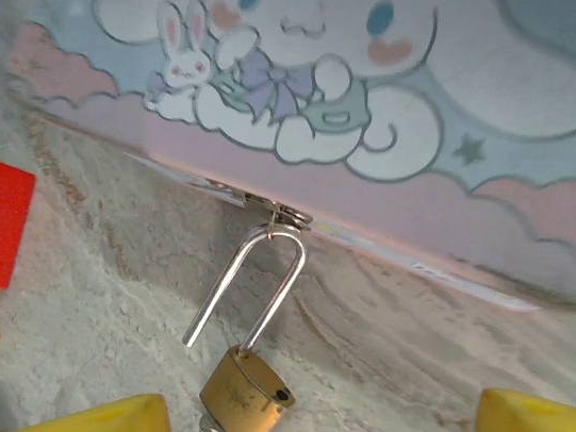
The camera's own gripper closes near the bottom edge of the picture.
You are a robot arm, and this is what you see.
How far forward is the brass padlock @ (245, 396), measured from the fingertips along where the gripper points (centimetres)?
Approx. 4.0cm

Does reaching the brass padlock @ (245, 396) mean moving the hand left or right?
Left

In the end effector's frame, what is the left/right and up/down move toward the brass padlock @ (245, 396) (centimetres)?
Left by 2.6cm, down by 3.4cm

